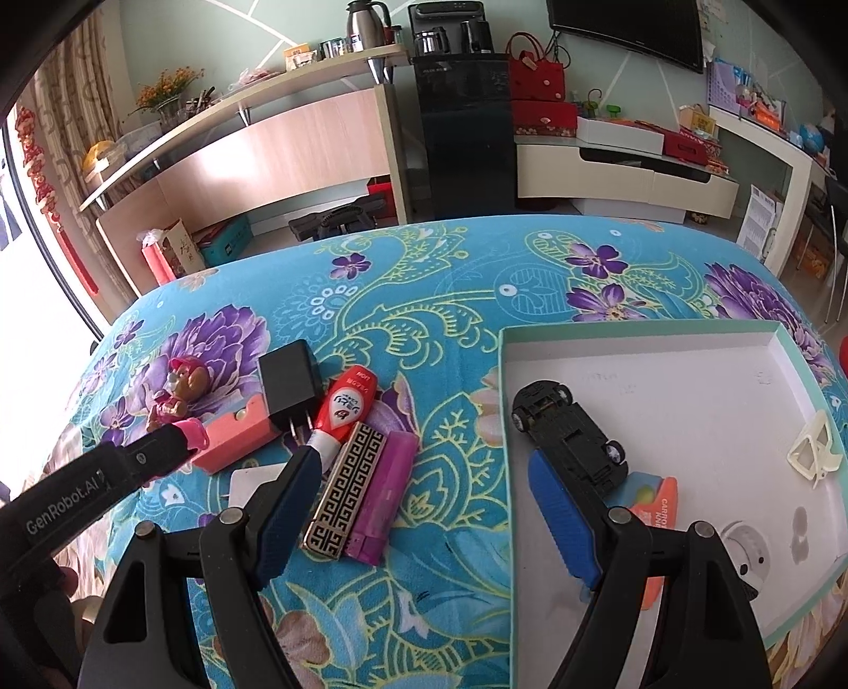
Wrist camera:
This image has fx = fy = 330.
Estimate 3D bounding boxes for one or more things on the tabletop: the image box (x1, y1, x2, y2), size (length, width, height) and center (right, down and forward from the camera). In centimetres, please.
1. black power adapter: [258, 339, 324, 440]; [5.6, 4.2, 2.5]; [-8.7, 3.0, 20.7] cm

